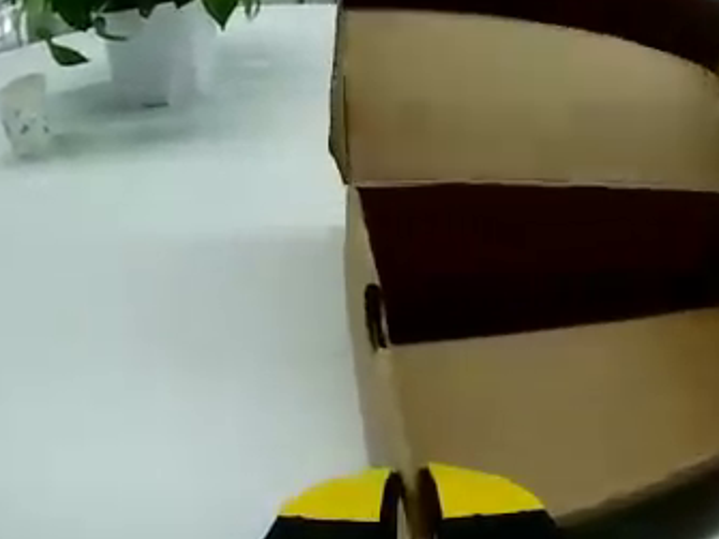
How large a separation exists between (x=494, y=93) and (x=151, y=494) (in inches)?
11.01

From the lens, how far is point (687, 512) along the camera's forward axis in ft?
0.555

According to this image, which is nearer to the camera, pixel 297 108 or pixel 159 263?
pixel 159 263

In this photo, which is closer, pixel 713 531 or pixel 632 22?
pixel 713 531

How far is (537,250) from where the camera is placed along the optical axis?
230 mm

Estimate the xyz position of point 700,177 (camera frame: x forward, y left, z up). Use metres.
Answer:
(0.239, -0.229, 0.064)

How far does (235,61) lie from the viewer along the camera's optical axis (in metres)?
0.601

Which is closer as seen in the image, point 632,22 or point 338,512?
point 338,512

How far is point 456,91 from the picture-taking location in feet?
0.769

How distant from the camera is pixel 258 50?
63.6cm

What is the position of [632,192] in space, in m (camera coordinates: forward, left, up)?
(0.213, -0.148, 0.043)

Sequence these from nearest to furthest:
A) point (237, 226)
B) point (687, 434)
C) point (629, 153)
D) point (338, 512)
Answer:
point (338, 512) → point (687, 434) → point (629, 153) → point (237, 226)

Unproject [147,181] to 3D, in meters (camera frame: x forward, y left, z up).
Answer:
(0.370, 0.192, 0.077)

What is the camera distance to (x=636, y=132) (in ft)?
0.788

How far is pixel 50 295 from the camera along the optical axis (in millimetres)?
272

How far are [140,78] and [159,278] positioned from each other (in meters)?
0.309

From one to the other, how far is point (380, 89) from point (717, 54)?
280 millimetres

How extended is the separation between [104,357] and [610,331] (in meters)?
0.310

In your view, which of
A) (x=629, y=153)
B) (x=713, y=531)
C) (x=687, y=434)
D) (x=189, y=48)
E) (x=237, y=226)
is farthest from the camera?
(x=189, y=48)

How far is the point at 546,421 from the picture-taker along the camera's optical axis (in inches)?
8.32

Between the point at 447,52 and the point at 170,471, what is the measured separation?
0.885 feet

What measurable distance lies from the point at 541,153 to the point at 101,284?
0.969 feet

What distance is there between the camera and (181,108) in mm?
480
